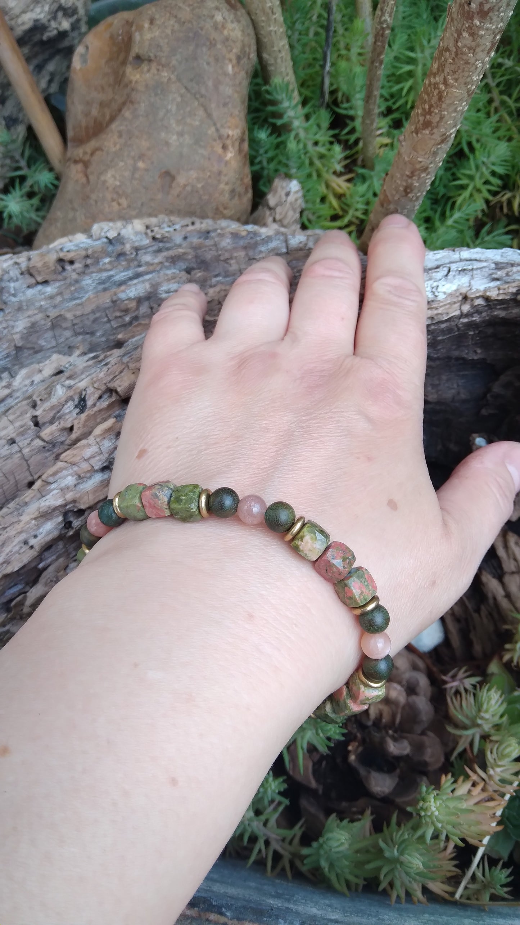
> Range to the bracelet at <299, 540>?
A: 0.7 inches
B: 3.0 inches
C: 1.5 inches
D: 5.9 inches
D
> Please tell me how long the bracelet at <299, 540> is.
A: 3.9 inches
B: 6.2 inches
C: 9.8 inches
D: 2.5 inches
D
